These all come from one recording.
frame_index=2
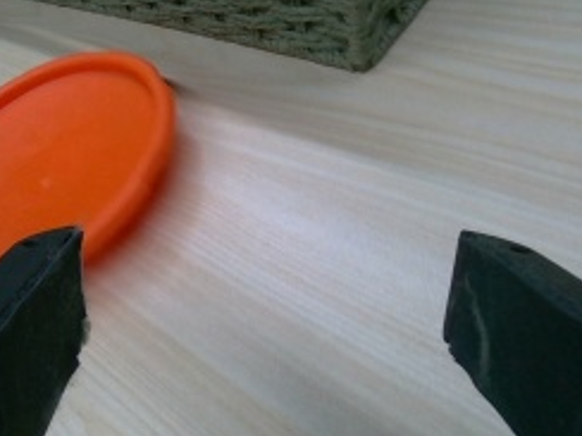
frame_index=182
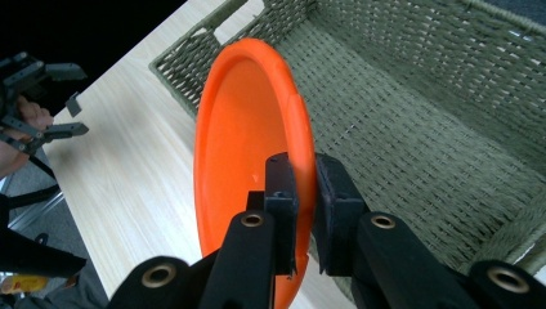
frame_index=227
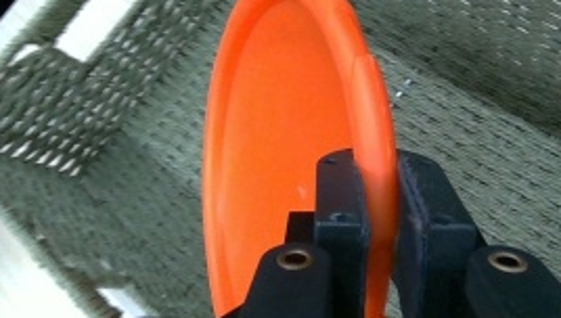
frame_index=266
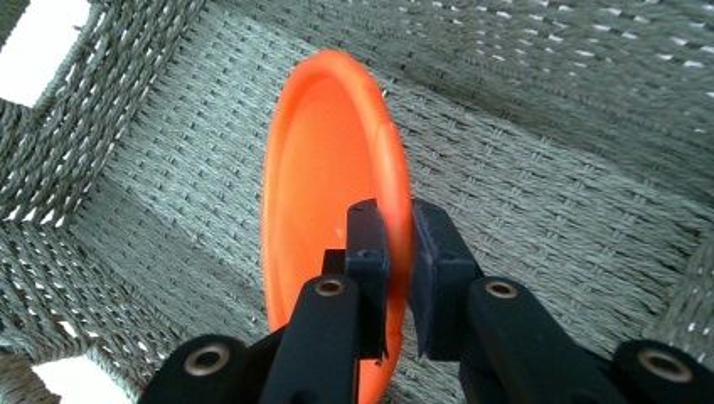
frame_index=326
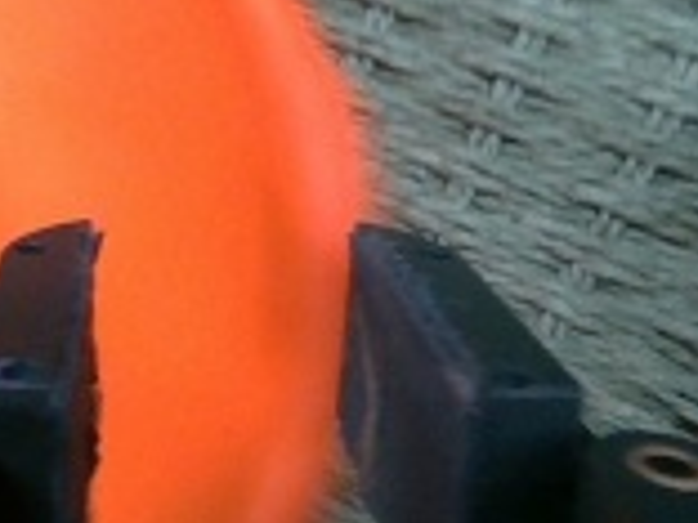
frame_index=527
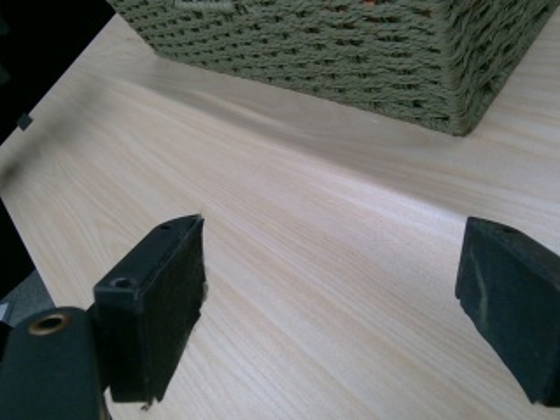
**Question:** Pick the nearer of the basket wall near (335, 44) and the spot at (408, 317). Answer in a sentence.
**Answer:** The spot at (408, 317) is nearer.

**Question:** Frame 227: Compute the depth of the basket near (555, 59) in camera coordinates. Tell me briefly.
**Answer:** 247mm or so.

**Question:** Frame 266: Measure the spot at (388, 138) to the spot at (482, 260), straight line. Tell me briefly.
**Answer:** Straight line: 138mm.

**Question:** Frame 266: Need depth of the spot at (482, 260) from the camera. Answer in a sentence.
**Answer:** I'd say 206mm.

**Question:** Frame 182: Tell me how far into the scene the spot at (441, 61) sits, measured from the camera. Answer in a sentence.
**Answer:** It's 321mm away.

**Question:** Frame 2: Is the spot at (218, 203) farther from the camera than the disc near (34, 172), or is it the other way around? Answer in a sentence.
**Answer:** I think the disc near (34, 172).

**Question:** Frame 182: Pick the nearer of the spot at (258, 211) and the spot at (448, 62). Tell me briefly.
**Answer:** Should be the spot at (258, 211).

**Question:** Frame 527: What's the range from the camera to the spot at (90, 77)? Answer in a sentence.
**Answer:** I'd say 538mm.

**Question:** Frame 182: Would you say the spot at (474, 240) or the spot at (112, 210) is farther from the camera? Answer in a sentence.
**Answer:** The spot at (112, 210) lies farther out.

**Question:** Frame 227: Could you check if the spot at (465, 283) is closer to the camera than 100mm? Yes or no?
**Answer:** Yes

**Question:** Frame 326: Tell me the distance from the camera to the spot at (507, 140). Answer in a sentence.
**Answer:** It's 194mm away.

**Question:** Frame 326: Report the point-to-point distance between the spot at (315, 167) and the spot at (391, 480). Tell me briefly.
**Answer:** Just about 48mm.

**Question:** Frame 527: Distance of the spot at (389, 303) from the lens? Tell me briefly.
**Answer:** Roughly 182mm from the viewpoint.

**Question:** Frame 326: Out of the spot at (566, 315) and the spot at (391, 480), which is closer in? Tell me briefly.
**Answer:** Looks like the spot at (391, 480).

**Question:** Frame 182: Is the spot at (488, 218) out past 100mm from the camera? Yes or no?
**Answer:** Yes

